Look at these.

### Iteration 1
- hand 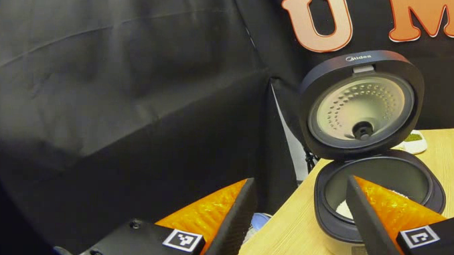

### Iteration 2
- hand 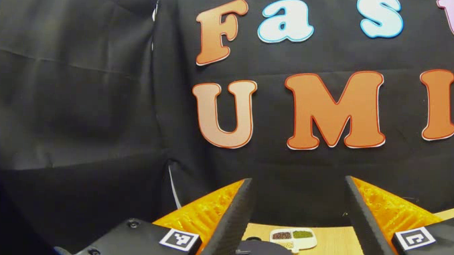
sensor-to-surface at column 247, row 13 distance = 83.2 cm
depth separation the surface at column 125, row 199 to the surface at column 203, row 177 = 22.0 cm
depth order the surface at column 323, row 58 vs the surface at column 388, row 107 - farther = The surface at column 323, row 58
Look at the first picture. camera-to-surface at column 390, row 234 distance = 6.5 cm
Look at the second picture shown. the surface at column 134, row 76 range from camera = 96.5 cm
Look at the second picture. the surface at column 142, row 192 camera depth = 94.1 cm
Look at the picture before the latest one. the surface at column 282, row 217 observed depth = 50.6 cm
